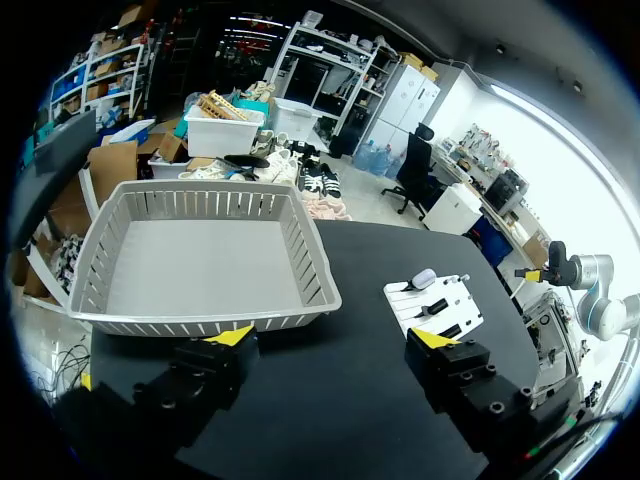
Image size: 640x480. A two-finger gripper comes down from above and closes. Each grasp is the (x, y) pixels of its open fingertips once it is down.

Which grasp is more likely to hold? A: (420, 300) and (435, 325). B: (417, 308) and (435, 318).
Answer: A

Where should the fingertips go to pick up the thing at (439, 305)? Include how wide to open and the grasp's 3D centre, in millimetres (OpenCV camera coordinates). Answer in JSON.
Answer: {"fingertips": [[423, 304], [432, 322]], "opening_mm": 41, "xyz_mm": [183, 121, 373]}

